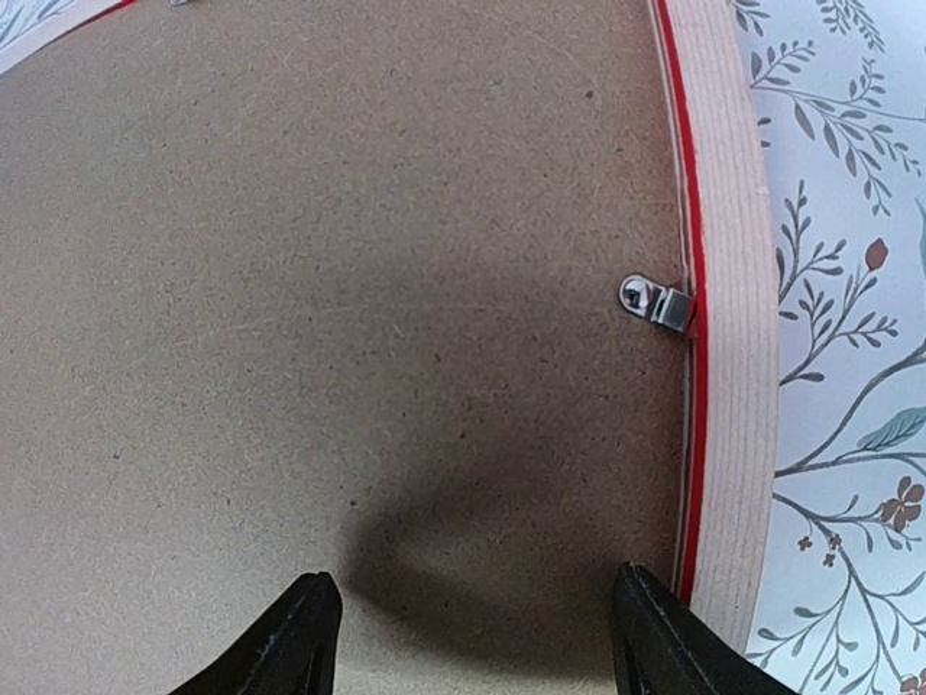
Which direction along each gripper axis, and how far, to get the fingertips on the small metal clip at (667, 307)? 1.6in right, 2.1in up, 1.0in forward
